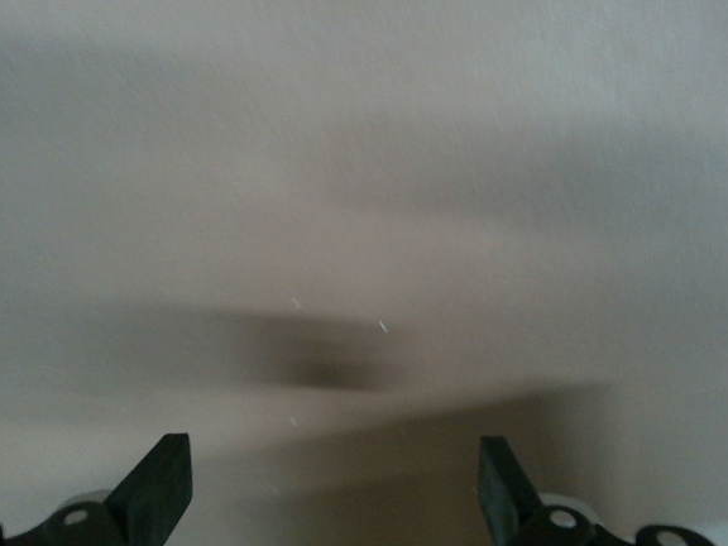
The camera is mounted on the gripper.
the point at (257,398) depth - 204 mm
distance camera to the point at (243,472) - 218 mm
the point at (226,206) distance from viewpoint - 172 mm
